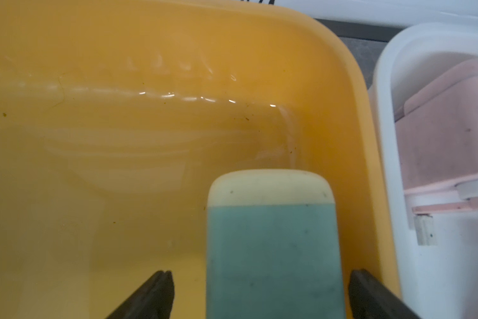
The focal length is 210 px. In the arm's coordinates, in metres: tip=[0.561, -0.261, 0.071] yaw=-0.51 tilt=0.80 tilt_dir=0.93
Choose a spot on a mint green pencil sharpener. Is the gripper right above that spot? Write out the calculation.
Mint green pencil sharpener: pixel (273, 263)
Going straight down, the gripper lands at: (259, 279)
Gap right in the picture ≈ 0.002 m
Gap up in the picture ≈ 0.008 m
Picture right, in the arm's axes = (cos(yaw), sin(yaw)) = (cos(-0.51), sin(-0.51)) = (0.873, -0.488)
Picture up, in the arm's axes = (-sin(yaw), cos(yaw)) = (0.488, 0.873)
Move = gap right · picture right + gap up · picture up = 0.002 · (0.873, -0.488) + 0.008 · (0.488, 0.873) = (0.006, 0.006) m
New position = tip + move = (0.561, -0.261) + (0.006, 0.006) = (0.567, -0.255) m
Length of the move = √(0.006² + 0.006²) = 0.008 m
Lined up (within 0.02 m)? 0.008 < 0.02, so yes
